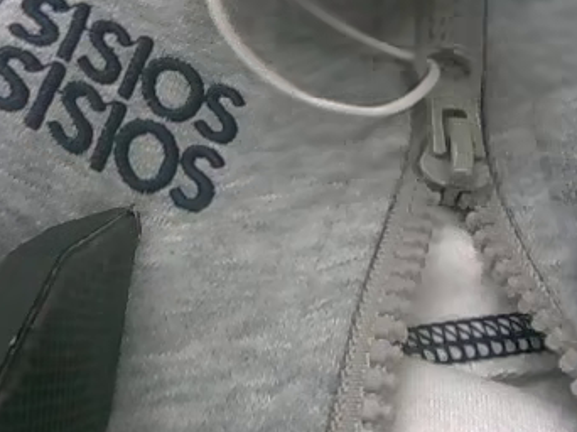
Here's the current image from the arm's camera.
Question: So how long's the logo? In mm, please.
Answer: The maximum extent of the logo is roughly 40 mm.

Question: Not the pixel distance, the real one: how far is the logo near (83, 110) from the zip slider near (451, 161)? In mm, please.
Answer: The real-world distance between the logo near (83, 110) and the zip slider near (451, 161) is approximately 62 mm.

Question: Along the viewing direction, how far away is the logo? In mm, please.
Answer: From the look of it, the logo is 108 mm from the camera.

